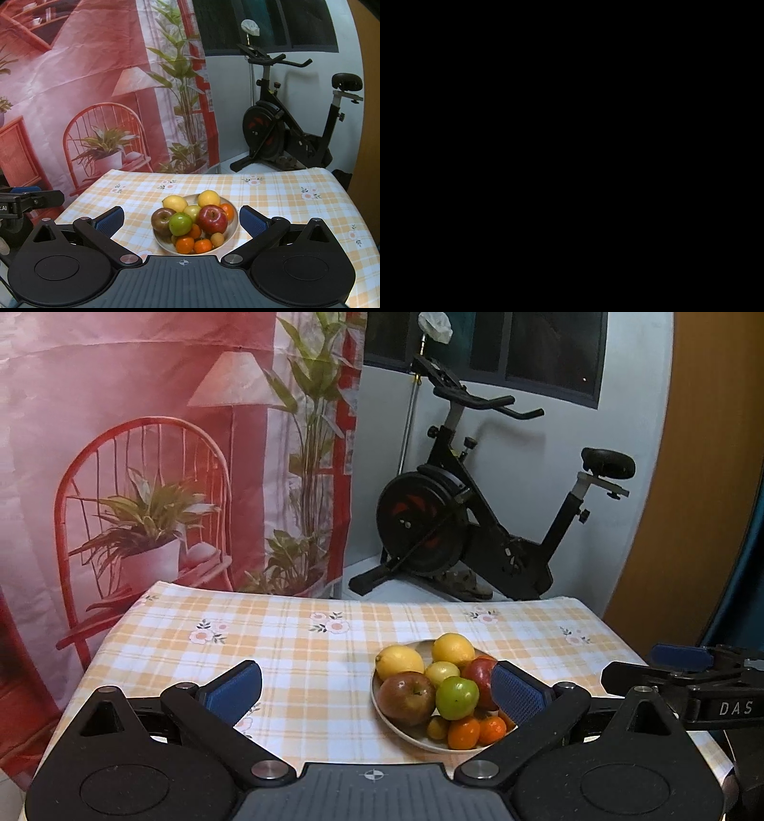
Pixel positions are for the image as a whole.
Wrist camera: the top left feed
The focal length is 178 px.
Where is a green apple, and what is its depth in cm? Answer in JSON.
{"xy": [180, 223], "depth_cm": 31.7}
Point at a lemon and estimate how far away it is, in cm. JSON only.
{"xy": [174, 203], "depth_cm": 40.5}
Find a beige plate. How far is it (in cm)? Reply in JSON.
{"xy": [234, 227], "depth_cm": 34.5}
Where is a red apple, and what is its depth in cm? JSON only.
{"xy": [212, 219], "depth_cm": 33.3}
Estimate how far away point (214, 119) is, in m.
1.103
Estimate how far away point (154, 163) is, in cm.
96.2
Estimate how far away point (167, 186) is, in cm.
57.2
